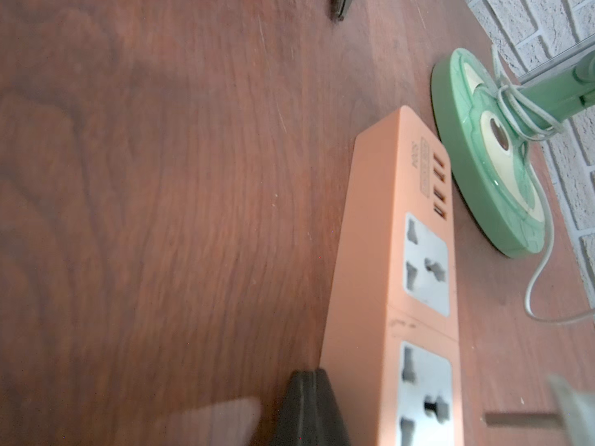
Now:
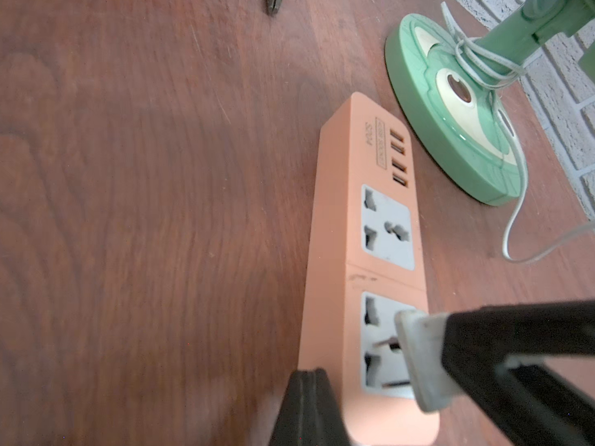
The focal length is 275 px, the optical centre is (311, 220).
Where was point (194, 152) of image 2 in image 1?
[248, 160]
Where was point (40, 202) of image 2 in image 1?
[76, 196]
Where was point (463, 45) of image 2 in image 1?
[506, 91]
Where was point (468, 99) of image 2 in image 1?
[506, 147]
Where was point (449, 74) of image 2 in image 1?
[492, 117]
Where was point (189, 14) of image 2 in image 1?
[258, 2]
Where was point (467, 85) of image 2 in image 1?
[506, 132]
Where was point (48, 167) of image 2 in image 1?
[91, 154]
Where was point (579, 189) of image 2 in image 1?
[577, 249]
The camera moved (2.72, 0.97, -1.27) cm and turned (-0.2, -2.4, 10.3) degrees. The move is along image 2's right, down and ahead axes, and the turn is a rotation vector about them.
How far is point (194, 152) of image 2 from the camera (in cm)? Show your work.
Same point in image 1: (248, 160)
Lens distortion: small
Corrected for the turn = (248, 160) rotated by (0.2, 2.4, -10.3) degrees = (250, 171)
Disparity in x = 250 − 194 = 56 px
Pixels from centre = 250 − 311 = -61 px
Depth = (focal length × move right − pixels from centre × move ahead) ÷ disparity = (275 × 2.72 − (-61) × (-1.27)) ÷ 56 = (748 − 77.47) ÷ 56 = 670.53 ÷ 56 = 12.0 cm
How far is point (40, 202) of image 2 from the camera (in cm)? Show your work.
Same point in image 1: (76, 196)
Lens distortion: small
Corrected for the turn = (76, 196) rotated by (0.2, 2.4, -10.3) degrees = (95, 236)
Disparity in x = 95 − 40 = 55 px
Pixels from centre = 95 − 311 = -216 px
Depth = (focal length × move right − pixels from centre × move ahead) ÷ disparity = (275 × 2.72 − (-216) × (-1.27)) ÷ 55 = (748 − 274.32) ÷ 55 = 473.68 ÷ 55 = 8.6 cm
